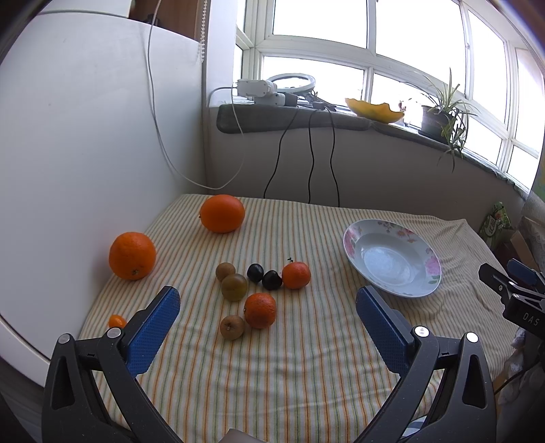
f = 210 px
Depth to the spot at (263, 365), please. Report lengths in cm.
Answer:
16.6 cm
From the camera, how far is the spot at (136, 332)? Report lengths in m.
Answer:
0.063 m
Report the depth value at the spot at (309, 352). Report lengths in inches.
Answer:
7.1 in
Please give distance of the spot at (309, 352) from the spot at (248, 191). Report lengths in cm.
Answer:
47.4 cm
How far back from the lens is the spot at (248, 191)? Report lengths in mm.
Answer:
585 mm
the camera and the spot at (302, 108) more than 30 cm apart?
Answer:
yes
